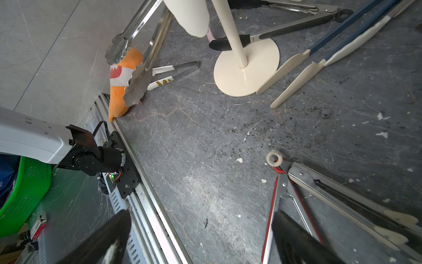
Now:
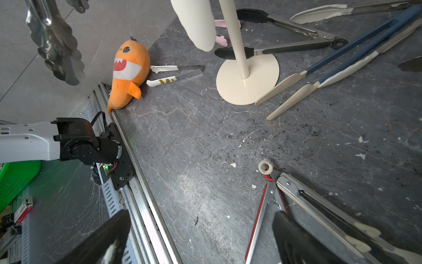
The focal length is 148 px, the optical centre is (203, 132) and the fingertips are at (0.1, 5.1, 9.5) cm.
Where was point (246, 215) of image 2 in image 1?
[258, 212]
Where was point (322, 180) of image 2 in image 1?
[339, 166]
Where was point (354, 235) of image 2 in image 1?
[385, 226]
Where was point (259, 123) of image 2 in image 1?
[263, 113]
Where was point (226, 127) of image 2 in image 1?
[228, 121]
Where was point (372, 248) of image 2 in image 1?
[409, 238]
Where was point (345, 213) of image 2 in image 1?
[371, 200]
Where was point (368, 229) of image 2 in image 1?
[402, 217]
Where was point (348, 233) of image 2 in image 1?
[377, 224]
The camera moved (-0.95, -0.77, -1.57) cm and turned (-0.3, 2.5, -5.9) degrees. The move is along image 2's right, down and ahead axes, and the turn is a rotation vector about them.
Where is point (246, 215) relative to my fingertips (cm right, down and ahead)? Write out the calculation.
Match in image 1: (258, 212)
Lens distortion: small
Corrected for the turn = (258, 212) rotated by (0.3, -2.5, 5.9) degrees = (242, 215)
Disparity in x = 242 - 246 = -4 px, too small to triangulate
Estimated depth ≈ 26.8 cm
Right of the camera ≈ 7.8 cm
Down from the camera ≈ 14.1 cm
From the fingertips = (right, down, depth) - fingertips = (7.8, 14.1, 26.8) - (0.1, 5.1, 9.5) = (7.7, 9.0, 17.3) cm
Between the fingers? no
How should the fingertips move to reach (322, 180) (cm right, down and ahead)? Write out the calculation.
Match in image 1: (339, 166)
Lens distortion: small
Corrected for the turn = (339, 166) rotated by (0.3, -2.5, 5.9) degrees = (323, 177)
Disparity in y = 177 - 180 = -3 px, too small to triangulate
Estimated depth ≈ 23.9 cm
Right of the camera ≈ 19.3 cm
Down from the camera ≈ 7.2 cm
From the fingertips = (right, down, depth) - fingertips = (19.3, 7.2, 23.9) - (0.1, 5.1, 9.5) = (19.2, 2.1, 14.4) cm
Between the fingers? no
